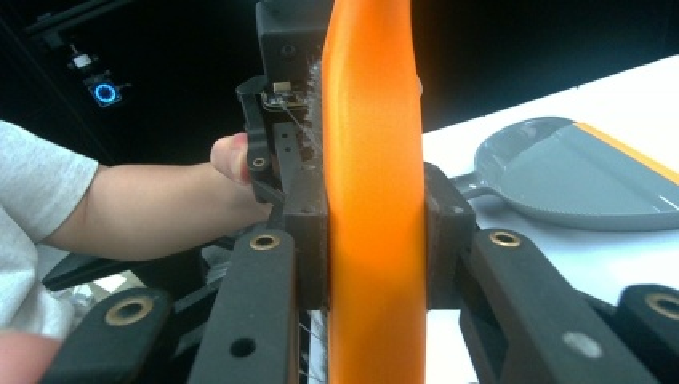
Of the spot at pixel <522, 216> and the spot at pixel <364, 271>, which one is farther from the camera?
Answer:
The spot at pixel <522, 216>.
Between the spot at pixel <402, 199> and the spot at pixel <314, 23>, which is further from where the shot was taken?
Answer:
The spot at pixel <314, 23>.
Is the spot at pixel <676, 208> at a shallower depth than the spot at pixel <321, 260>?
Answer:
No.
